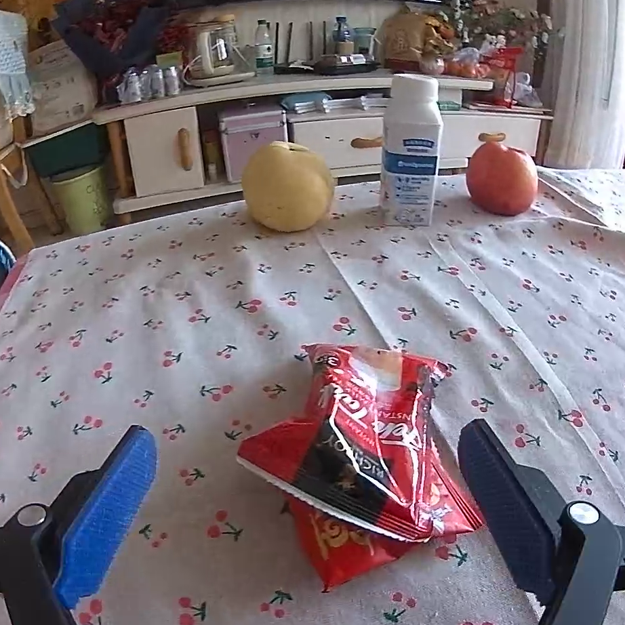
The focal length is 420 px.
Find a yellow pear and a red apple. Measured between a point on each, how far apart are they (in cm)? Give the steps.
Yellow pear: pixel (288, 192), depth ≈ 33.0 cm
Red apple: pixel (501, 179), depth ≈ 35.7 cm
Gap in the image plane ≈ 20.7 cm
Depth gap = 35.7 - 33.0 = 2.7 cm
Straight-line distance = √(gap in the image plane² + depth gap²) = √(20.7² + 2.7²) = 20.9 cm
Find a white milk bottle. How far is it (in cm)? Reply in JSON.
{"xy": [409, 149], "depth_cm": 32.1}
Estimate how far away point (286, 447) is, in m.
0.153
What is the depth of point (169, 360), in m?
0.245
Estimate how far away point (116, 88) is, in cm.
108.0
